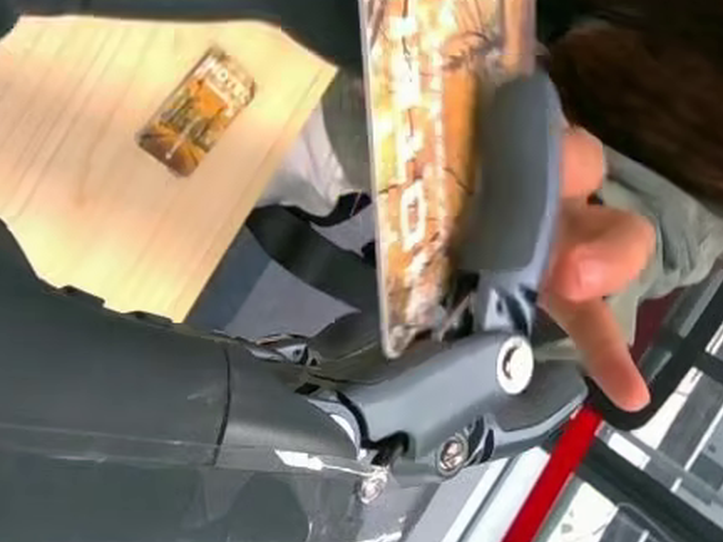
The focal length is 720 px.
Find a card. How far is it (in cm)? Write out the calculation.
Pixel: (211, 97)
Opposite edges: (159, 160), (238, 64)
Size in the image = sqrt((238 - 159)**2 + (160 - 64)**2) = 124 px
True size ~ 9.5 cm
Distance = focal length * true size / size in the image = 720 * 9.5 / 124 = 55.2 cm
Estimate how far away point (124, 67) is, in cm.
49.3
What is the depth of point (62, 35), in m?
0.45
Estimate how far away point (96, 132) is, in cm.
50.1
